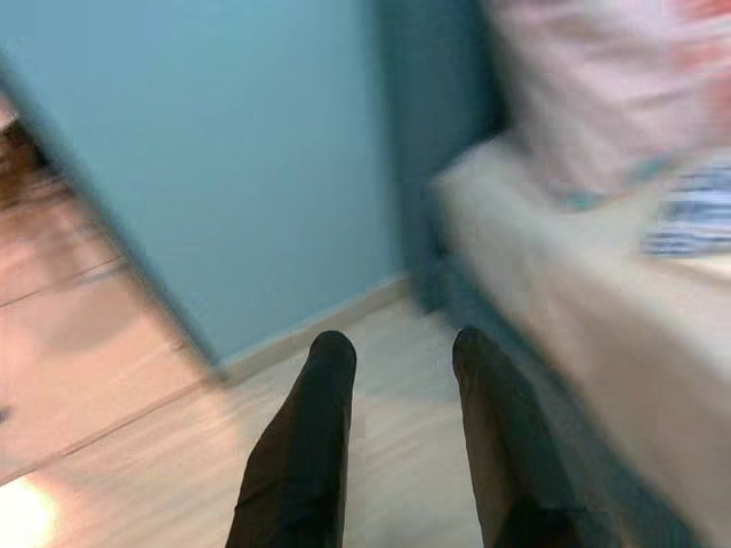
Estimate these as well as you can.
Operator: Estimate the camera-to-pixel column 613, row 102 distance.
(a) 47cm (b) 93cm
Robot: a
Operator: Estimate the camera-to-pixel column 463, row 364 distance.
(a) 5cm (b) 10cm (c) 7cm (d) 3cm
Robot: b
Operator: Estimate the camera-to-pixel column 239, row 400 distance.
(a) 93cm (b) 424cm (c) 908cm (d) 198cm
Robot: a
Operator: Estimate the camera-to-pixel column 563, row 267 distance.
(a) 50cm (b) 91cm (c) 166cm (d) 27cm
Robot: a
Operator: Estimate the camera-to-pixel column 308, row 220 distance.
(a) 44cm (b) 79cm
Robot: b
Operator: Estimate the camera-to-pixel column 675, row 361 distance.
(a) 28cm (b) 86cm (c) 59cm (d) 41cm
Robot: d
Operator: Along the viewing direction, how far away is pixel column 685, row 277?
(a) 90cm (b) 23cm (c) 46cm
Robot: c
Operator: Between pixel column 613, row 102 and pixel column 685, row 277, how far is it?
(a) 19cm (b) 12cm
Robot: a
